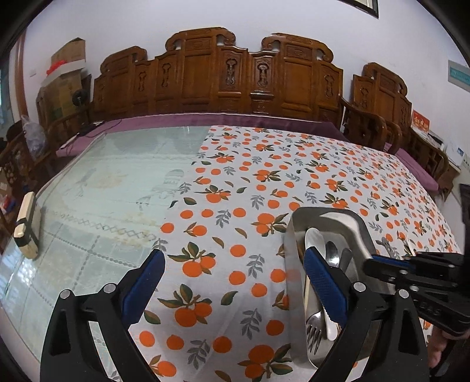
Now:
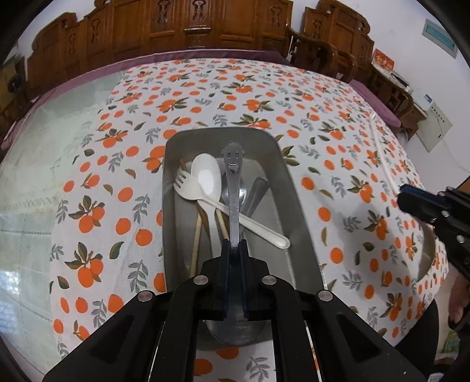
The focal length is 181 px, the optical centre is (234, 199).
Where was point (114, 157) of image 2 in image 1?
[220, 214]
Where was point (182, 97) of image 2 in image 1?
[274, 169]
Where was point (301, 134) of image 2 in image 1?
[369, 212]
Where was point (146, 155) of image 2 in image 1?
[254, 219]
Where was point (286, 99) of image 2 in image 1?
[354, 179]
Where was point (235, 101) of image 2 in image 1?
[318, 179]
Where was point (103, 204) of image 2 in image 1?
[213, 255]
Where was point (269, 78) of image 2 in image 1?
[338, 157]
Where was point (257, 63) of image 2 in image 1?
[324, 139]
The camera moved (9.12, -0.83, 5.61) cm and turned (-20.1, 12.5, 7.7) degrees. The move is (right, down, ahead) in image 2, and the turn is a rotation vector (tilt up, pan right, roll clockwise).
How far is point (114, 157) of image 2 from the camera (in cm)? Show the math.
Same point in image 1: (220, 214)
Lens distortion: too large to triangulate
Depth ≈ 22.3 cm
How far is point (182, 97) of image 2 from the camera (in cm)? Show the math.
Same point in image 1: (274, 169)
Lens distortion: too large to triangulate
Depth ≈ 31.0 cm
